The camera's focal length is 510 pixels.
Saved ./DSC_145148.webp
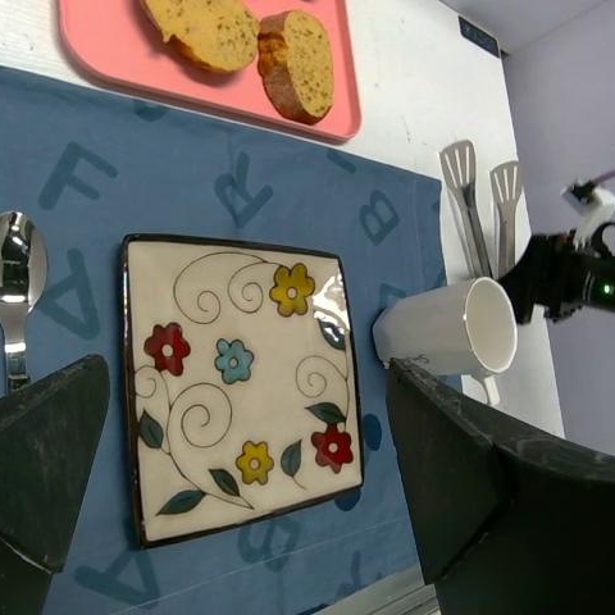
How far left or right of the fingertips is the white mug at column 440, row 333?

right 16 cm

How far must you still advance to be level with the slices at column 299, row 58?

40 cm

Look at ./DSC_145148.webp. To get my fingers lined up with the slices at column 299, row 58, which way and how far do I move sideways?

right 4 cm

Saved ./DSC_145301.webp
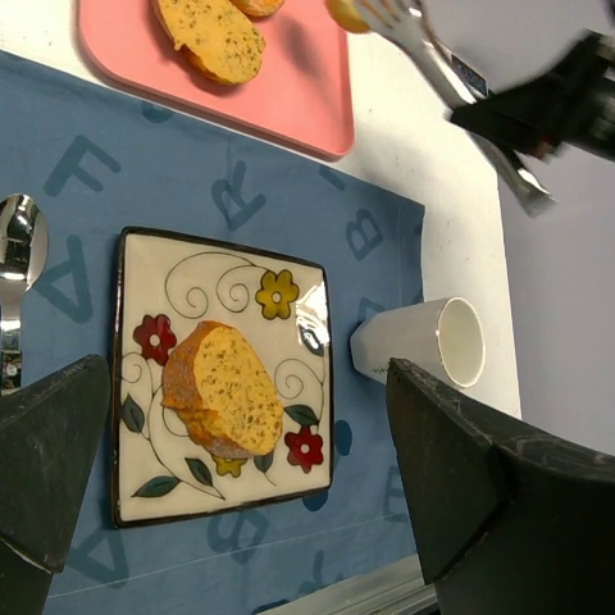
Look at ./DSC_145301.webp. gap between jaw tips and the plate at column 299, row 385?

32 cm

